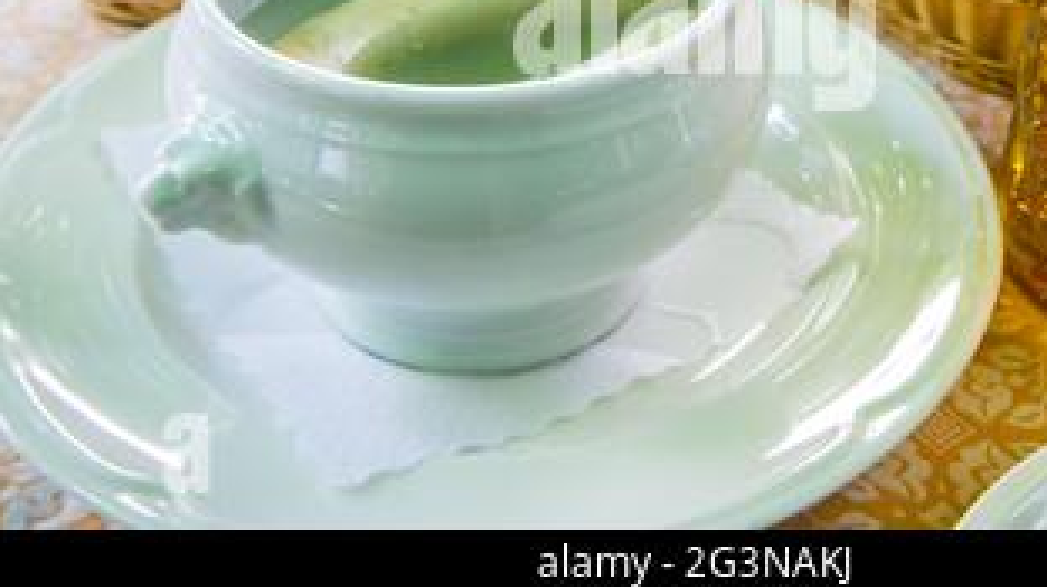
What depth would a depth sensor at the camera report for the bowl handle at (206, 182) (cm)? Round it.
43 cm.
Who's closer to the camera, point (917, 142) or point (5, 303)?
Point (5, 303).
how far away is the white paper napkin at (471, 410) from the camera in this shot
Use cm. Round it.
45 cm.
